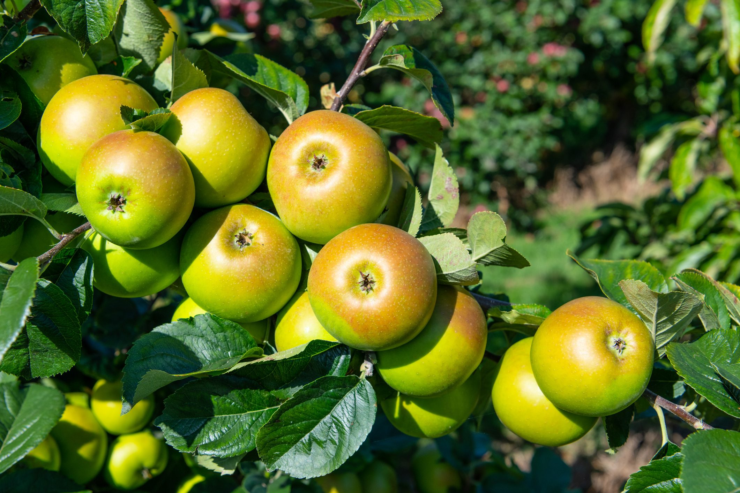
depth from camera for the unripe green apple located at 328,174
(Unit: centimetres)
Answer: 41.8 centimetres.
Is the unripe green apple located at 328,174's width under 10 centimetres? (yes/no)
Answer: Yes.
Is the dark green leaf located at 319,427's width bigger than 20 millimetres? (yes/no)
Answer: Yes.
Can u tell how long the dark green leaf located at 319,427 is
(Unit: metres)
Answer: 0.070 metres.
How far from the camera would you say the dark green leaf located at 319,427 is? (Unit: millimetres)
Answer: 417 millimetres.
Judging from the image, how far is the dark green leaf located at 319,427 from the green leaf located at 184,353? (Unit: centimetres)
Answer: 8.5 centimetres.
